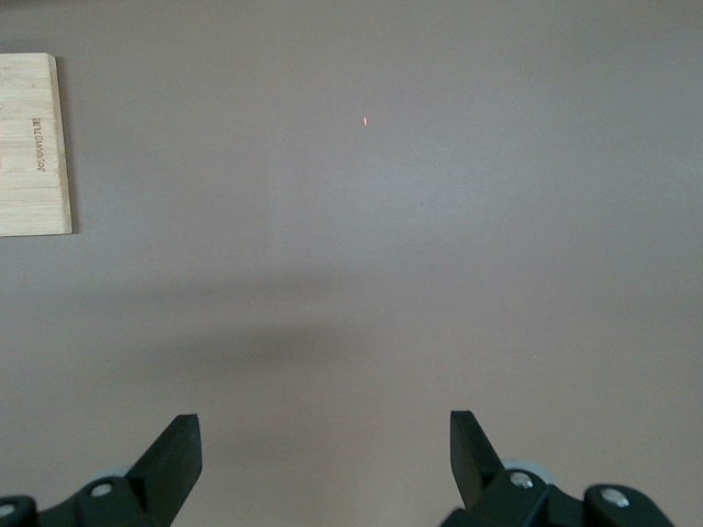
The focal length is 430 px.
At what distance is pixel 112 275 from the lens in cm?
59.6

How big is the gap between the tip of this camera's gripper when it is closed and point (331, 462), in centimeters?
52.1

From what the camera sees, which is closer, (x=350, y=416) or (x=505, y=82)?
(x=505, y=82)

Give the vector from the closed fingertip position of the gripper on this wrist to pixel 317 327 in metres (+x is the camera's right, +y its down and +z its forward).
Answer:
(-0.041, 0.029, 0.443)

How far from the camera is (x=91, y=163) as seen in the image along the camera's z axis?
0.580 meters

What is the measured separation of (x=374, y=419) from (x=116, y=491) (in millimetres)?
553

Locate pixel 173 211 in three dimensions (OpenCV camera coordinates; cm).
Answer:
(-25.2, -7.5, 58.8)

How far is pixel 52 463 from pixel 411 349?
0.558 meters

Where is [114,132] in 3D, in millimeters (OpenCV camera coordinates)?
(-327, -182, 576)

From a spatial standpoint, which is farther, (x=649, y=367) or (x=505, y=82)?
(x=649, y=367)

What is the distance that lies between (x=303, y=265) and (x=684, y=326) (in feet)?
1.835

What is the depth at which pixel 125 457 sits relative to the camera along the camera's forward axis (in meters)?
0.624

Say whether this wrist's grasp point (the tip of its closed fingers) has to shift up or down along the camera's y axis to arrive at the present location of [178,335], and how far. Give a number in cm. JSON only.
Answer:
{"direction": "down", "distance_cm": 4.1}

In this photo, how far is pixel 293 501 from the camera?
2.081ft

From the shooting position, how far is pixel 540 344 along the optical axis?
613 mm

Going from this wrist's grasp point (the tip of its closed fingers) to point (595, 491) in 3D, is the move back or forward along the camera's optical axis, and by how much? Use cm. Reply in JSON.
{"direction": "back", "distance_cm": 6.7}

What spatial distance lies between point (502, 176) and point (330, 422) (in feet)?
1.409

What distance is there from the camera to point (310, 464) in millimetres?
629

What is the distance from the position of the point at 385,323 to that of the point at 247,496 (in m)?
0.335

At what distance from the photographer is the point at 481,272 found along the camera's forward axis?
60.1 centimetres

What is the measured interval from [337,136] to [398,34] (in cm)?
15.8

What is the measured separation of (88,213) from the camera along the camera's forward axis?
0.587 metres

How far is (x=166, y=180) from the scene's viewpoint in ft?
1.916

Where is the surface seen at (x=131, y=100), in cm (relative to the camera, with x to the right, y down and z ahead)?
(-30.3, -22.4, 57.2)

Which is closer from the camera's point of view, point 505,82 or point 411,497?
point 505,82
